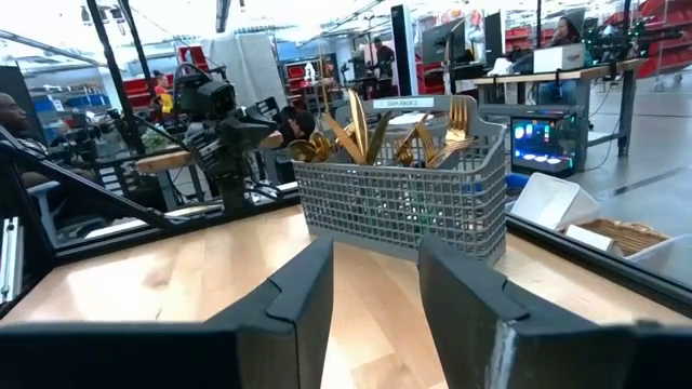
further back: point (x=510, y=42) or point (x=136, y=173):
point (x=510, y=42)
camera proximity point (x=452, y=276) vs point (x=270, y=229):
point (x=452, y=276)
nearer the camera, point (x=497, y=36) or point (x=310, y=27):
point (x=497, y=36)
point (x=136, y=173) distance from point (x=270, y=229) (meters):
1.69
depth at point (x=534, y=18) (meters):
3.83
